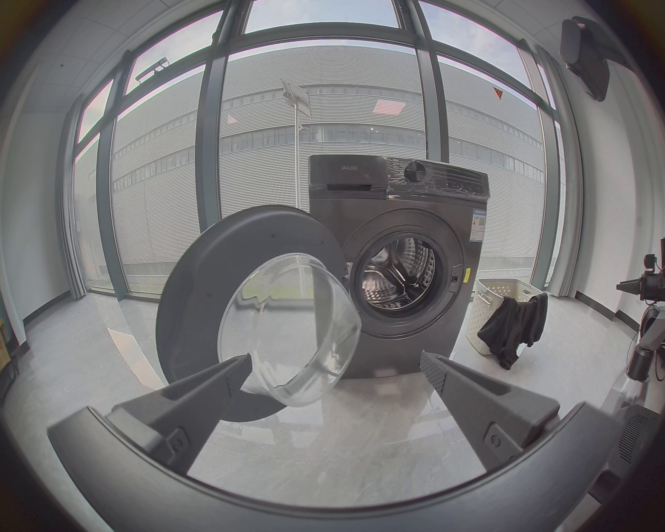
| distance from camera to the spot at (277, 379) | 241 mm. |
| line length the spot at (277, 379) to the spot at (285, 153) | 1189 mm. |
| sensor-to-spot at (245, 399) distance | 266 mm. |
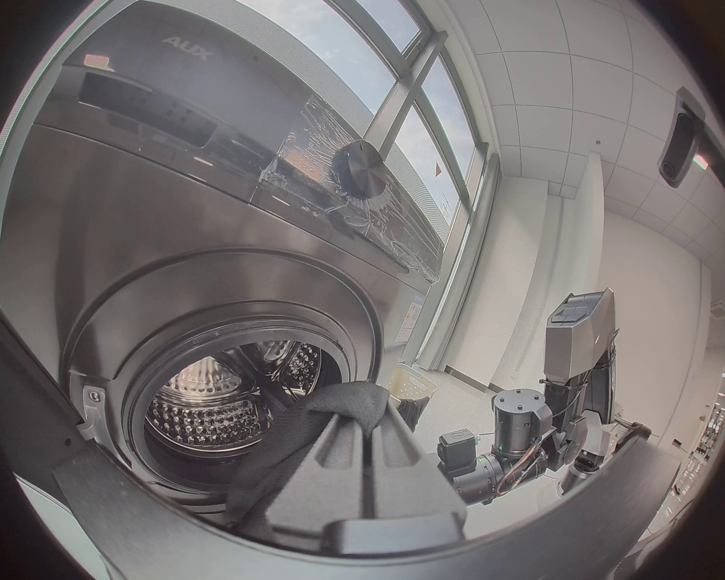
| distance from camera to the spot at (304, 304) | 207 mm. |
| line length the spot at (196, 279) to the spot at (416, 135) | 1597 mm. |
| sensor-to-spot at (486, 144) distance | 1906 mm. |
